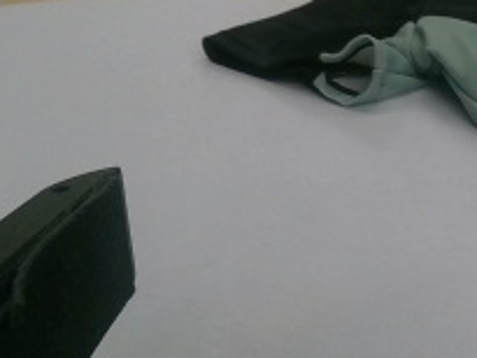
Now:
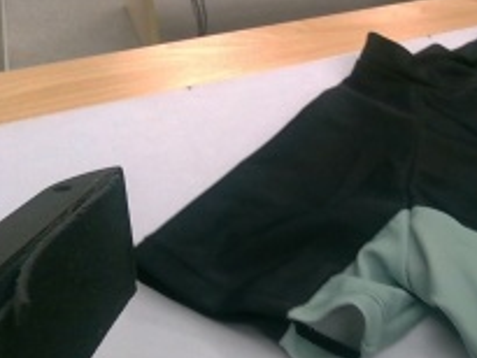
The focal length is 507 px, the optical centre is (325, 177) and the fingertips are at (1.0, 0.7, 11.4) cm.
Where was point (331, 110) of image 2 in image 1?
out of view
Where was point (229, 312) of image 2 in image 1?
[276, 65]
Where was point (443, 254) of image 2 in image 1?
[437, 29]
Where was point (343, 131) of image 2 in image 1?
out of view
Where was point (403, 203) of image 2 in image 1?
[412, 20]
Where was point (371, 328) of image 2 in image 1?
[379, 55]
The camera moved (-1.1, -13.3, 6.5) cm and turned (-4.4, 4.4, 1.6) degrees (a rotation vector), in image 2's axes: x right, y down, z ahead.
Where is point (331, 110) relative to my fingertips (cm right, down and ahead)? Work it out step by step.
Same point in image 1: out of view, so can't triangulate
Estimated depth ~ 30.5 cm
Right of the camera = (x - centre x) * depth / focal length = (331 - 325) * 30.5 / 507 = 0.4 cm
Down from the camera = (y - centre y) * depth / focal length = (110 - 177) * 30.5 / 507 = -4.0 cm
From the fingertips = (right, down, depth) - fingertips = (0.4, -4.0, 30.5) - (1.0, 0.7, 11.4) = (-0.6, -4.7, 19.1) cm
Between the fingers? no
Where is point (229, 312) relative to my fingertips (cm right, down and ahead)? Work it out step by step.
Same point in image 1: (276, 65)
Lens distortion: small
Corrected for the turn = (276, 65) rotated by (4.4, -4.4, -1.6) degrees = (231, 24)
Parallax in y = 24 - 312 = -288 px
Pixels from centre = 24 - 177 = -153 px
Depth = (focal length * move down - pixels from centre * move ahead) / parallax = (507 * (-13.3) - (-153) * 6.5) / (-288) = (-6743.1 - (-994.5)) / (-288) = -5748.6 / (-288) = 20.0 cm
Right of the camera = (x - centre x) * depth / focal length = (229 - 325) * 20.0 / 507 = -3.8 cm
Down from the camera = (y - centre y) * depth / focal length = (312 - 177) * 20.0 / 507 = 5.3 cm
From the fingertips = (right, down, depth) - fingertips = (-3.8, 5.3, 20.0) - (1.0, 0.7, 11.4) = (-4.8, 4.6, 8.6) cm
Between the fingers? no
